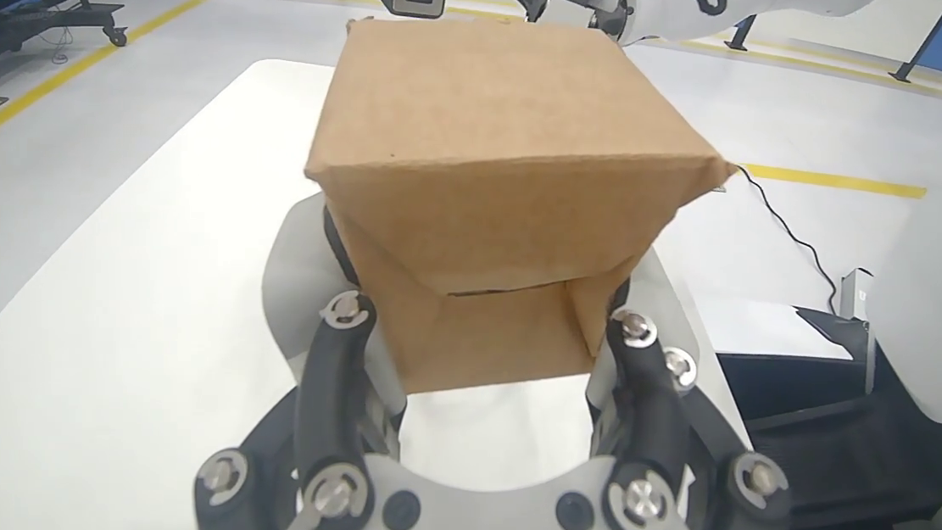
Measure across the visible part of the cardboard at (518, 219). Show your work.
Actual span ≈ 10.6 cm
Edge pixels: (517, 21), (520, 380)
Apparent span = √((520 - 517)² + (380 - 21)²) = 359 px
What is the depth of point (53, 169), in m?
1.264
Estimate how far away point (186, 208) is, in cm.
39.4
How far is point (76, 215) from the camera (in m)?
1.136
